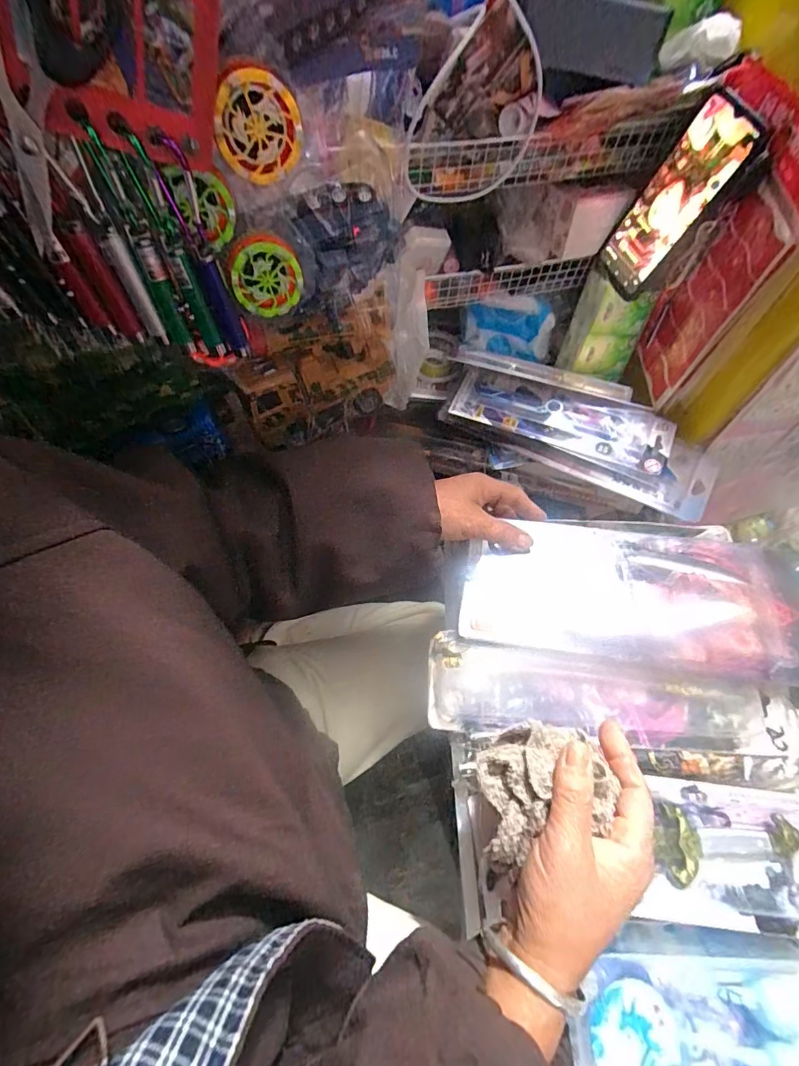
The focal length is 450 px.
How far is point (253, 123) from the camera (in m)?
0.21
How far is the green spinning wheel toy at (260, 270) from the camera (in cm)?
27.6
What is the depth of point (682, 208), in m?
0.45
